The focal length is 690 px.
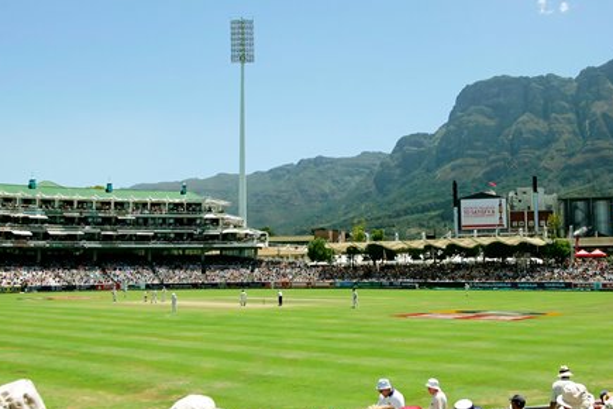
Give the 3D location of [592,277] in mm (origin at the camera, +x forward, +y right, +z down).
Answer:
(69998, 29710, 7557)

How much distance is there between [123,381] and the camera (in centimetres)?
2131

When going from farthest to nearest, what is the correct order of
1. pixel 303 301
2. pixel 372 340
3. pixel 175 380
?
1. pixel 303 301
2. pixel 372 340
3. pixel 175 380

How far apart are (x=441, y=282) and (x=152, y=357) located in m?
56.1

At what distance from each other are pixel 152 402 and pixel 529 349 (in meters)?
15.0

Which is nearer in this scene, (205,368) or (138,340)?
(205,368)

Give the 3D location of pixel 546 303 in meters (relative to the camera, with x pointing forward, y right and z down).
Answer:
(49.76, 17.65, 7.33)

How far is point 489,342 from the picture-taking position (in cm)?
2844

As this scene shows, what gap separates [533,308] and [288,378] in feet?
97.4

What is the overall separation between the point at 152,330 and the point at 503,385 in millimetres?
20791

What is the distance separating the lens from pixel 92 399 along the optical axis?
18816mm

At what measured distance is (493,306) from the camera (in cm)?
4799

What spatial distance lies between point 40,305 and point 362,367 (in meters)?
40.5

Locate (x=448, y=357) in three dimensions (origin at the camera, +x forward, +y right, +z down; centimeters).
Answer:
(2449, 514, 553)

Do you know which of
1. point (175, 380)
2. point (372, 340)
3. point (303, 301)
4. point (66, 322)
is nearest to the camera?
point (175, 380)

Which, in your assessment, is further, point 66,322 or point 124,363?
point 66,322

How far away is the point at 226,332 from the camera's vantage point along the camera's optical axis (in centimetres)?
3399

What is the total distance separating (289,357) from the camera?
25.2 m

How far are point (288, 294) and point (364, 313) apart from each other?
2853 centimetres

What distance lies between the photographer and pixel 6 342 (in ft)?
102

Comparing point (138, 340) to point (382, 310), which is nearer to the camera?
point (138, 340)

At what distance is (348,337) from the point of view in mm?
30490

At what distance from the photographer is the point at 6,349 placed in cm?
2882
